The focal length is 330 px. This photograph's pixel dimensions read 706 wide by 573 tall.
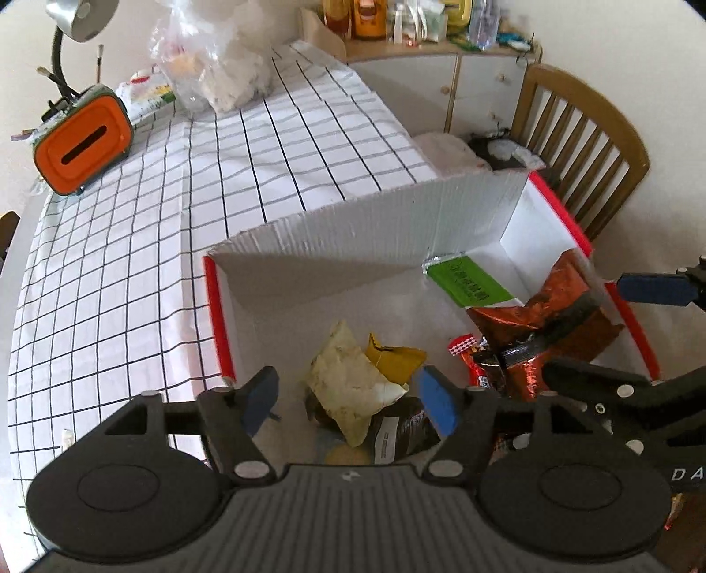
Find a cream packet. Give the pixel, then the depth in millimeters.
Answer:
(353,388), 224 millimeters

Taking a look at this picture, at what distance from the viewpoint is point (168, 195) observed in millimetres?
410

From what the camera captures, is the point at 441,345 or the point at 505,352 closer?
the point at 505,352

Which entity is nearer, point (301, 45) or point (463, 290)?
point (463, 290)

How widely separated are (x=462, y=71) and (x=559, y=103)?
30.4cm

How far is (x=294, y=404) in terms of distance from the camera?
0.265 metres

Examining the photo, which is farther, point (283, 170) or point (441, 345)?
point (283, 170)

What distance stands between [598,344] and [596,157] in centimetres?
75.0

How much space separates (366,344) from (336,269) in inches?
2.82

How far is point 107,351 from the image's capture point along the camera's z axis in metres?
0.295

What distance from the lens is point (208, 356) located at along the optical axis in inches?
11.51

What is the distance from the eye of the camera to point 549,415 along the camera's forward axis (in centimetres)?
7.3

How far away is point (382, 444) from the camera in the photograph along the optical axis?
0.715ft

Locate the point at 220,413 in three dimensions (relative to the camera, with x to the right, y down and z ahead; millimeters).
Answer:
(-35, 33, 81)

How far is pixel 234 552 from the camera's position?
0.121 feet

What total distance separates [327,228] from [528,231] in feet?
0.633

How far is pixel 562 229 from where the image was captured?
23.0 centimetres

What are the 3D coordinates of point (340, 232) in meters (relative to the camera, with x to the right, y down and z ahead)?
(-0.007, -0.046, 0.250)
